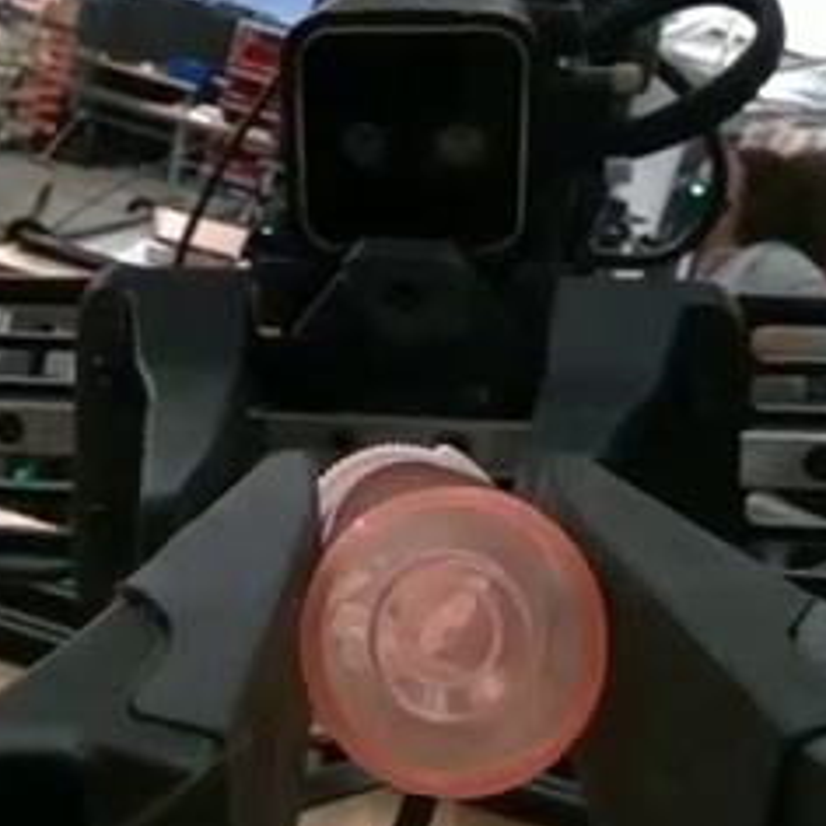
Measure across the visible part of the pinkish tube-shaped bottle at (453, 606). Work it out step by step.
Actual span ≈ 2.2 cm
Opposite edges: (453, 484), (453, 799)
Span in pixels = 799 - 484 = 315 px
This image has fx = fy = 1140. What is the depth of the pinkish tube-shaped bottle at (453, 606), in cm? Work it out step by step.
Distance from the camera = focal length × actual span / span in pixels = 1140 × 2.2 / 315 = 8.0 cm
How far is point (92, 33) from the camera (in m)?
5.287
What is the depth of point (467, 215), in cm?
21.9
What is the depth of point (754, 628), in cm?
7.0
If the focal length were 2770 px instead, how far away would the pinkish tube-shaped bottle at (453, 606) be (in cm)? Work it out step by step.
Distance from the camera = focal length × actual span / span in pixels = 2770 × 2.2 / 315 = 19.3 cm
